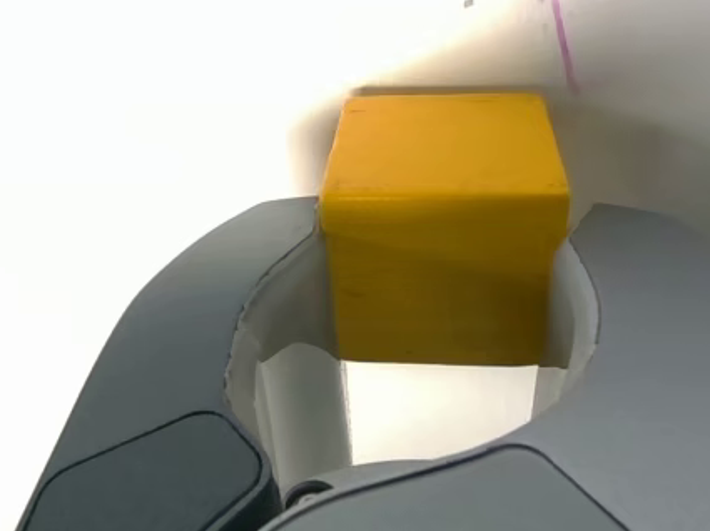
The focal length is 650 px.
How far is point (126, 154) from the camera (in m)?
0.164
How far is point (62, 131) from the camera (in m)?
0.162
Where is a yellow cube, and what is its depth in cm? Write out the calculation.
Location: (443, 226)
Edge pixels: (319, 227), (567, 227)
Apparent size = 567 - 319 = 248 px
True size ≈ 3.8 cm
Depth = focal length · true size / apparent size = 650 · 3.8 / 248 = 10.0 cm
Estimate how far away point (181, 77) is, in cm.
14.7
